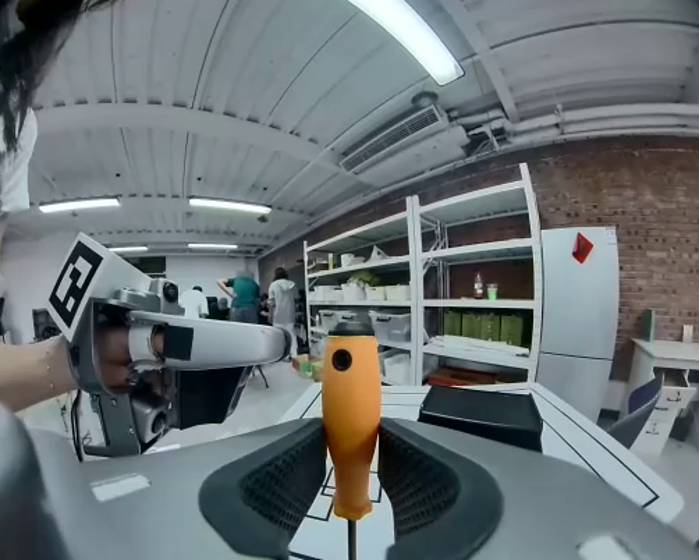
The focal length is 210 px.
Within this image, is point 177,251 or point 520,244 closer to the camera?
point 520,244

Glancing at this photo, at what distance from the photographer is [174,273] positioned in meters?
5.01

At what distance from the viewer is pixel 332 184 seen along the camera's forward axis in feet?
11.43

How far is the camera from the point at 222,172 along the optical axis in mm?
2700

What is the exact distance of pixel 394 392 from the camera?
61.2 cm

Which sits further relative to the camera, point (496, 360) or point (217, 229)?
point (217, 229)

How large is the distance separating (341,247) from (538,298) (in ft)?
9.10

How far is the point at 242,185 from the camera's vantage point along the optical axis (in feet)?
10.41

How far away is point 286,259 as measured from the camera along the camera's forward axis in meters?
5.46

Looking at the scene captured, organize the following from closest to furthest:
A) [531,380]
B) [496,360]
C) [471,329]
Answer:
[531,380], [496,360], [471,329]

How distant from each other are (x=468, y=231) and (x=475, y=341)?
1.21 meters

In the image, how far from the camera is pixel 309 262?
3.55m

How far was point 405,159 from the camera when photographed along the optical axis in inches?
88.97

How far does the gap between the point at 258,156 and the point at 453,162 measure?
237.7 centimetres

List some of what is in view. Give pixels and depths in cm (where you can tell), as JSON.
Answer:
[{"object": "screwdriver", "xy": [354, 410]}, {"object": "container", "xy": [481, 415], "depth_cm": 33.1}]

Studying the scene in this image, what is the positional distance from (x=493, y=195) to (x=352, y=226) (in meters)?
2.43

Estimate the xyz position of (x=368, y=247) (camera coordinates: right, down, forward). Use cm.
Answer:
(29.5, -52.0, 334.4)

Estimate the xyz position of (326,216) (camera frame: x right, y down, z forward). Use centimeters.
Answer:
(-44.3, -123.9, 409.1)
